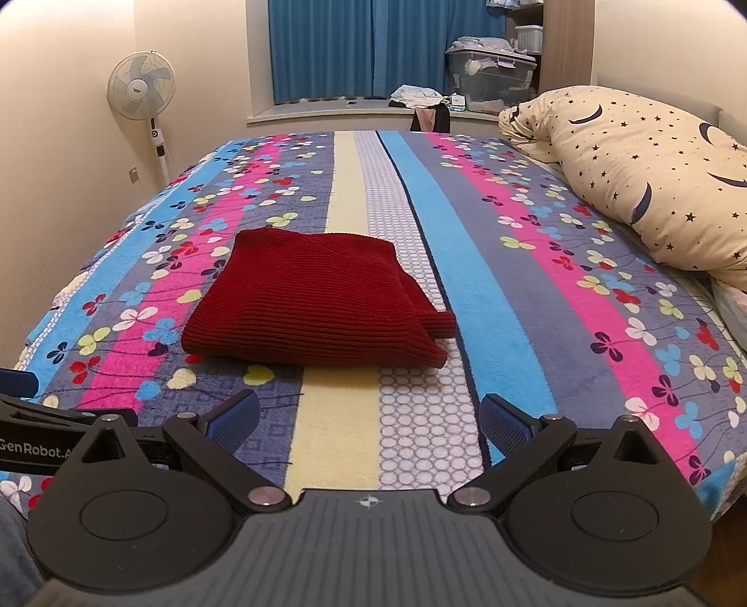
the storage box seen at x=483, y=76 depth (from camera):
1807 mm
depth to the red sweater:
403 mm
estimated width of the red sweater:
314 mm
